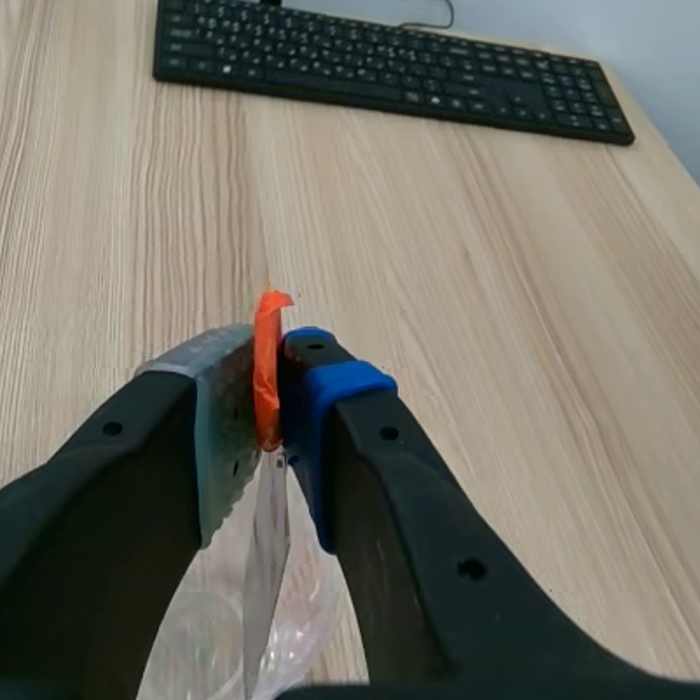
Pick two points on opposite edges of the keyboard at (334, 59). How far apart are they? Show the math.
Actual size ≈ 40.9 cm
Edges: (156, 34), (617, 100)
Apparent size = √((617 − 156)² + (100 − 34)²) = 466 px
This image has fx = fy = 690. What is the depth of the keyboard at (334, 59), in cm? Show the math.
Depth = focal length × actual size / apparent size = 690 × 40.9 / 466 = 60.6 cm
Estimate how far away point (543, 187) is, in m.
0.533
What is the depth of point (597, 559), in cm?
33.6
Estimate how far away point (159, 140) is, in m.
0.464
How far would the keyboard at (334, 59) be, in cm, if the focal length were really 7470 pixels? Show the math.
Depth = focal length × actual size / apparent size = 7470 × 40.9 / 466 = 655.6 cm
